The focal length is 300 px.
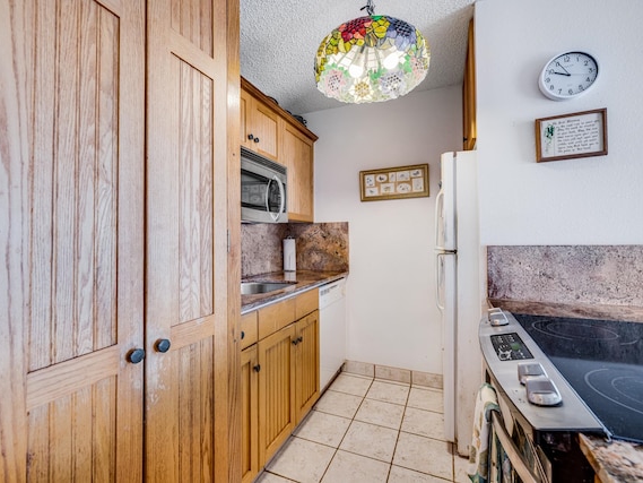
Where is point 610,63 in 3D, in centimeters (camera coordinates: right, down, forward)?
(133, -82, 137)

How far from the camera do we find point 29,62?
0.57 m

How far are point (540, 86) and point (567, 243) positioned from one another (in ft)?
2.53

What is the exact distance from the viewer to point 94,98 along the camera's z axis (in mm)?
676

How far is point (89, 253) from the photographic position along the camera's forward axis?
0.66m

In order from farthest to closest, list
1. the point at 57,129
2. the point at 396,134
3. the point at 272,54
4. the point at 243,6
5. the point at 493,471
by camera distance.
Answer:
the point at 396,134 > the point at 272,54 > the point at 243,6 > the point at 493,471 > the point at 57,129

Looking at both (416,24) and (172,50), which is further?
(416,24)

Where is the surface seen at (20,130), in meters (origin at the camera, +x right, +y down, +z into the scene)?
(-0.57, -0.21, 0.55)

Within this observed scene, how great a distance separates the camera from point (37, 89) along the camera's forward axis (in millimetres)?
577

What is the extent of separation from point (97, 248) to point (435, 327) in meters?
2.43

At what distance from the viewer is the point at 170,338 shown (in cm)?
84

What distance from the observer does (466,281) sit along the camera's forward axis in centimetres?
168

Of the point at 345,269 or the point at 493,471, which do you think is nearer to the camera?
the point at 493,471

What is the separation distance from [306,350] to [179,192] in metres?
1.44

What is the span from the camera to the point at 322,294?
87.7 inches

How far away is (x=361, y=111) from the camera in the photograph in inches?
107

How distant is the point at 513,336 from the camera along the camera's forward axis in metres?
0.91

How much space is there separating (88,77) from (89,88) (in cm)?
3

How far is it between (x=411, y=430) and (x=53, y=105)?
2.29m

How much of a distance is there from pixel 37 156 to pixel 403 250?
93.7 inches

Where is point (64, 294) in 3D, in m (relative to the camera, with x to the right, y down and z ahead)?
(-0.54, 0.11, 0.62)

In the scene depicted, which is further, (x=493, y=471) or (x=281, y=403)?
(x=281, y=403)

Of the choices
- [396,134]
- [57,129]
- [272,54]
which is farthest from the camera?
[396,134]
